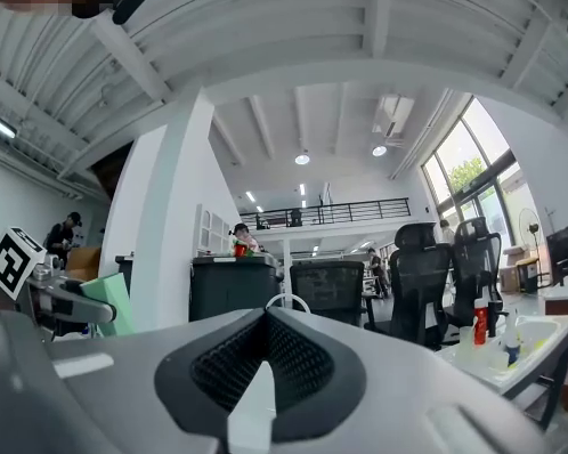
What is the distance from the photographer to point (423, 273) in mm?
992

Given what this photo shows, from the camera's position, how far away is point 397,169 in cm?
609.1

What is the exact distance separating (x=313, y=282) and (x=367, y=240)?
6524mm

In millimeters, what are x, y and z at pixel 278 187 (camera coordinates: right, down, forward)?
(-199, -1608, 6937)

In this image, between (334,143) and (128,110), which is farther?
(334,143)

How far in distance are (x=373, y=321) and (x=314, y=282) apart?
0.595m

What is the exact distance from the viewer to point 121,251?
1144 mm

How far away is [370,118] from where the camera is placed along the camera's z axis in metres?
5.169

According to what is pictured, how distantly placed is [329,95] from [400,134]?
3.053 m

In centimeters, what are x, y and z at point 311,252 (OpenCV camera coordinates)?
(123.8, 113.0, 757.9)

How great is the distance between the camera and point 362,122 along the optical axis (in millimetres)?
5380

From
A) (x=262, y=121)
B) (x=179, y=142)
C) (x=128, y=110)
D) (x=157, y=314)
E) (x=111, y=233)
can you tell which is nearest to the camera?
(x=157, y=314)

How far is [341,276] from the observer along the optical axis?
111.4cm

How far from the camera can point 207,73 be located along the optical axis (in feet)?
3.845

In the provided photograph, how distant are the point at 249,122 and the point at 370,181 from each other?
5.222 metres

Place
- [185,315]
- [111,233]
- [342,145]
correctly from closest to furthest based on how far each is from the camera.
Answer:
[185,315] < [111,233] < [342,145]

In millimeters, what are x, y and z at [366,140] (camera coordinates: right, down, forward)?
(3299, -3347, 6110)

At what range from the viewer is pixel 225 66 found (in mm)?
1159

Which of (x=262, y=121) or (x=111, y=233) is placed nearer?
(x=111, y=233)

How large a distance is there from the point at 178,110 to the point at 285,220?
20.075ft

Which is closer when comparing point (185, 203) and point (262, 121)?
point (185, 203)

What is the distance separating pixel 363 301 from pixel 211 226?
88.62 inches

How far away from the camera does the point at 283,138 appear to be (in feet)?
20.641
